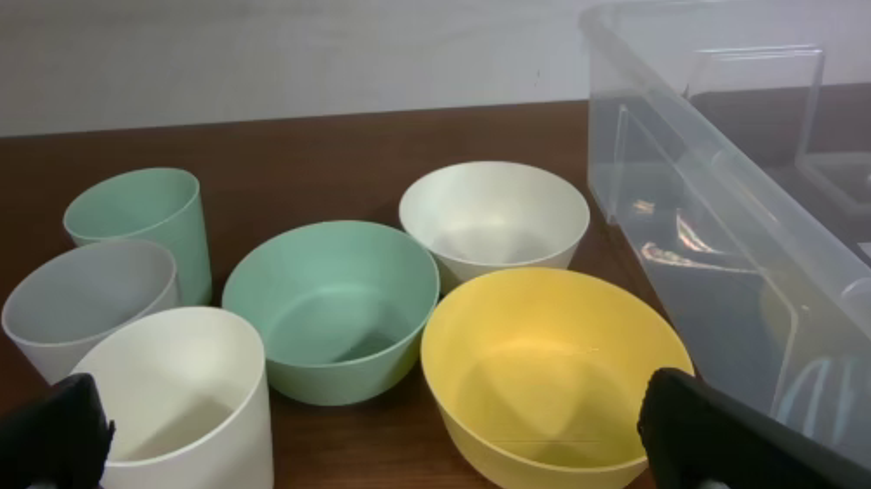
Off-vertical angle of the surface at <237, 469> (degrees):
10
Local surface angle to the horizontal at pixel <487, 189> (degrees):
76
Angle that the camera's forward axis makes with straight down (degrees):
53
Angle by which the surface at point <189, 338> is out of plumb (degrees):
7
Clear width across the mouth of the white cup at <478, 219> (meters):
0.110
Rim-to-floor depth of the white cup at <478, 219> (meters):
0.045
